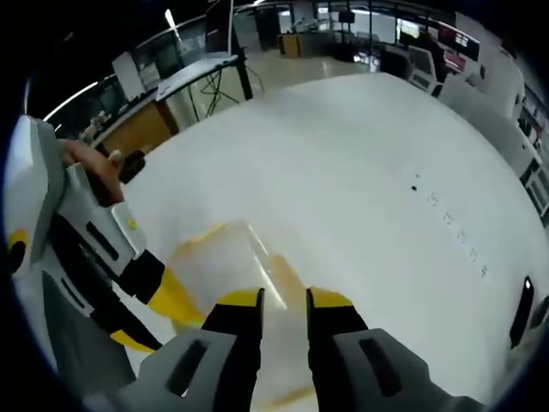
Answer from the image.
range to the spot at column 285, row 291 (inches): 8
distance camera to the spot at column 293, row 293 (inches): 8
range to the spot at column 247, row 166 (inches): 13
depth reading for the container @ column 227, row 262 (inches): 9
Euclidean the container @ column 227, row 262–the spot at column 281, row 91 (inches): 21
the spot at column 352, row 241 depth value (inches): 9
